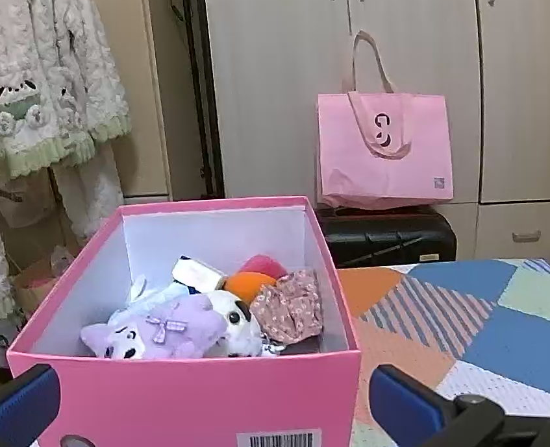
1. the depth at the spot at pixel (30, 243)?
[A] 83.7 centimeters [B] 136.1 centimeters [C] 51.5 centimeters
B
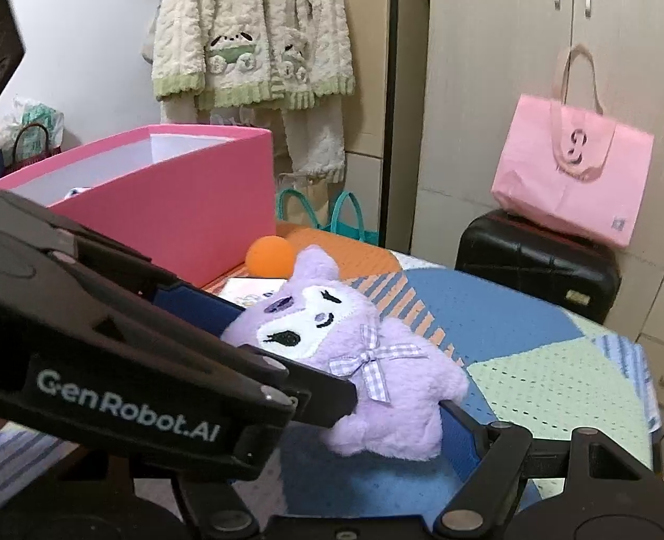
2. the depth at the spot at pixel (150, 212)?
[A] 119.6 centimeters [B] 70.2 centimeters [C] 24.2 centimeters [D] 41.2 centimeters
C
